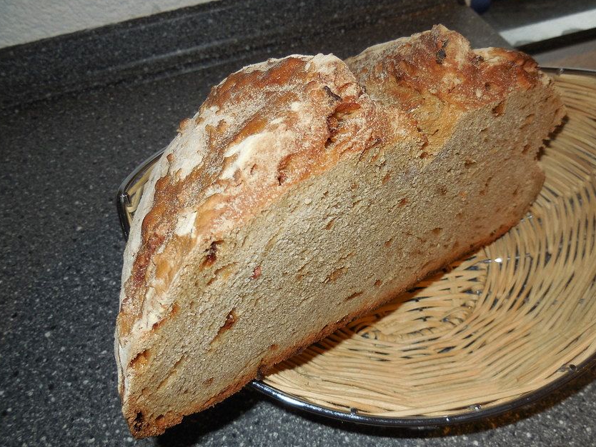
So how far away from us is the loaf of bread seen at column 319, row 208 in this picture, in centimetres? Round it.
It's 27 cm away.

